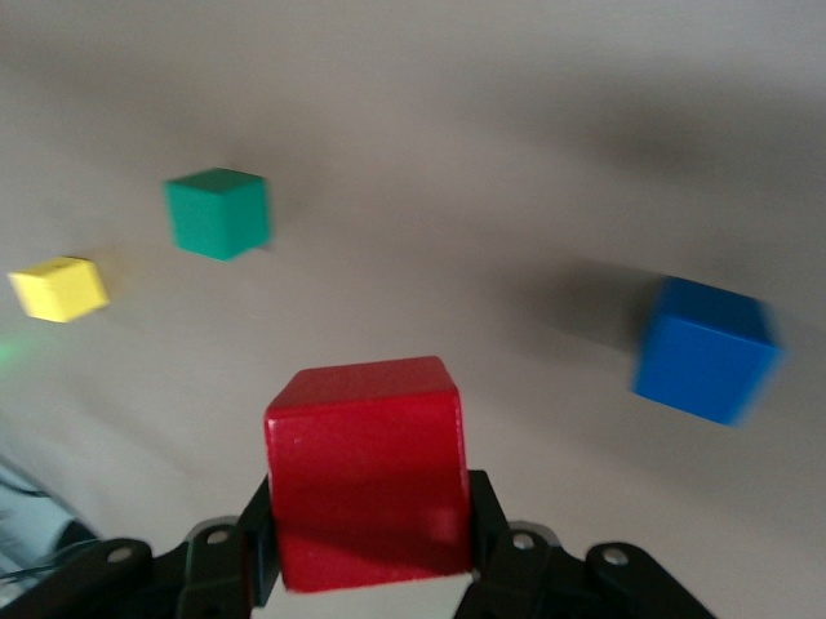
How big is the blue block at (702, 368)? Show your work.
True size ≈ 6.5 cm
Opposite edges: (688, 412), (729, 292)
Size in the image = √((729 - 688)² + (412 - 292)²) = 127 px
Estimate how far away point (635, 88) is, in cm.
23.8
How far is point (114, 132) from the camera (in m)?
0.405
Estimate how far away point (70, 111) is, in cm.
41.7
